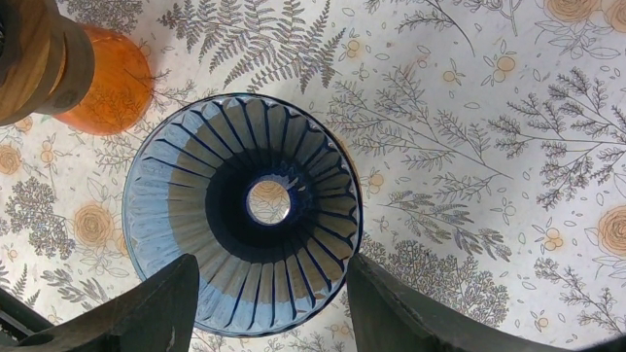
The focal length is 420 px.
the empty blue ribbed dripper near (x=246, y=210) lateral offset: 0.6 in left
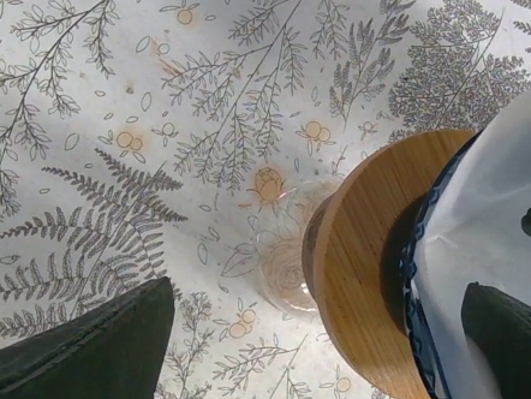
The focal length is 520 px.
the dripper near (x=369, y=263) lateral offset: 0.7 in right
